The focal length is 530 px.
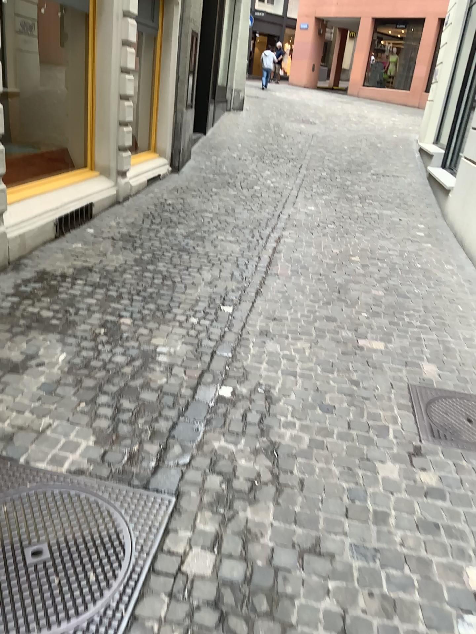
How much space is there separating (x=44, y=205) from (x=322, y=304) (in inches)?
107

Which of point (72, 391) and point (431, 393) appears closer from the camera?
point (72, 391)

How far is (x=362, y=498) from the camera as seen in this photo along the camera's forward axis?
7.46ft

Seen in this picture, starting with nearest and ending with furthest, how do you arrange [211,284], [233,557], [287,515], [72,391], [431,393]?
[233,557] → [287,515] → [72,391] → [431,393] → [211,284]

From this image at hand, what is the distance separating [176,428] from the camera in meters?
2.61

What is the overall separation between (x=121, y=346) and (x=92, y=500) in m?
1.33

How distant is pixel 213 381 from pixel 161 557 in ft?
4.09

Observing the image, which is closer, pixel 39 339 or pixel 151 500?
pixel 151 500

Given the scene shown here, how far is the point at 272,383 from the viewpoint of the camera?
121 inches

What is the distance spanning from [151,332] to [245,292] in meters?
1.06

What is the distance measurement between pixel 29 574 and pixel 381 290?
3551 millimetres

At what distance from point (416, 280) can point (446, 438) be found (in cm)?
235

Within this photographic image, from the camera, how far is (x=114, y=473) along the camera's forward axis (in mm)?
2279

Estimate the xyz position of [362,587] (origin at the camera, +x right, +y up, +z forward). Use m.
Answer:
(0.44, -0.98, 1.87)

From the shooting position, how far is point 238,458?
2438 mm

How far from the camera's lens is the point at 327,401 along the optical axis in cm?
295

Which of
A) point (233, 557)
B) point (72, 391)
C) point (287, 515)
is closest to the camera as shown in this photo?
point (233, 557)

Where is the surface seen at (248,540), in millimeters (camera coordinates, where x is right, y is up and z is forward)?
(41, -874, 2008)

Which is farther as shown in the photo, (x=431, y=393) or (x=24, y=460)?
(x=431, y=393)

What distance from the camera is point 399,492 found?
233 cm

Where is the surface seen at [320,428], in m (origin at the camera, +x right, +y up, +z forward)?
(0.42, -0.61, 2.70)

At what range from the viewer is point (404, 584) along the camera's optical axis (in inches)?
74.8

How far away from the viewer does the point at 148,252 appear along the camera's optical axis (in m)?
4.83
